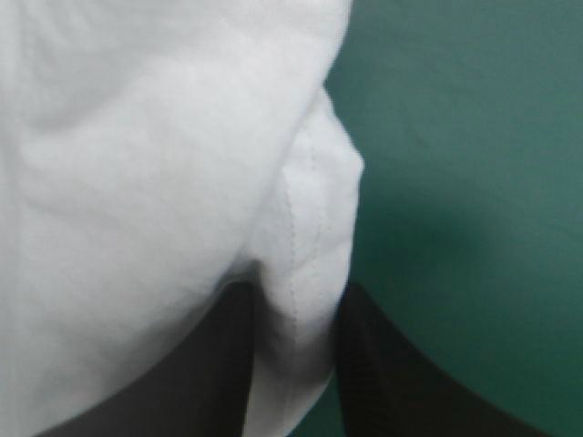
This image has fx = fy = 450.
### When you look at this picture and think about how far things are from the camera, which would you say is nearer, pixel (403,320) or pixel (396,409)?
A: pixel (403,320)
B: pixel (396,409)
B

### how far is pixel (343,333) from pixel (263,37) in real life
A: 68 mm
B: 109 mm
A

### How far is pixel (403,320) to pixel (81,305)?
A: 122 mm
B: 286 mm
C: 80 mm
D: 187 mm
C

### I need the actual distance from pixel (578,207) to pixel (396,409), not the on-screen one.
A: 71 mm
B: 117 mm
A

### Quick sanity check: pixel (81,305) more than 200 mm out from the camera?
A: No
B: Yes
A

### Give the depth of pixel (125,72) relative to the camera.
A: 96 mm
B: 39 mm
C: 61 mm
A

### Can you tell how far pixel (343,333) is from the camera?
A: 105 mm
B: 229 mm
A

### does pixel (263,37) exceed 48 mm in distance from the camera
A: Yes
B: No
A

